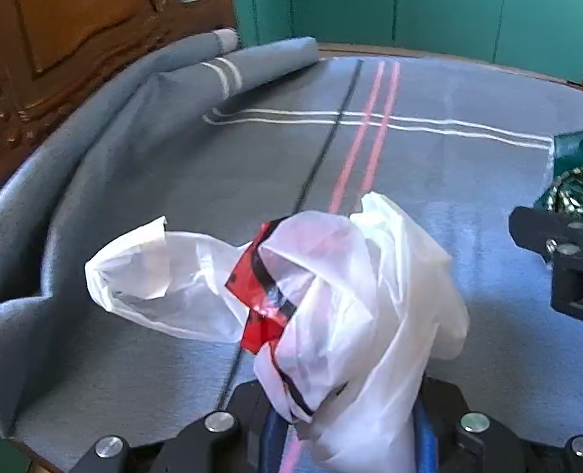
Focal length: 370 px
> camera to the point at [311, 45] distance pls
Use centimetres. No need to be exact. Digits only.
32
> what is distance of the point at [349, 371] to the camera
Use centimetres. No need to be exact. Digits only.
8
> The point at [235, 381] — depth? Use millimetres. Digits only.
144
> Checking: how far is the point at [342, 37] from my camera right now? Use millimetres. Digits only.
1401
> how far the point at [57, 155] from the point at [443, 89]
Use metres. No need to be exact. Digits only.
0.29
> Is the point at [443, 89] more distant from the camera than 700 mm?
no
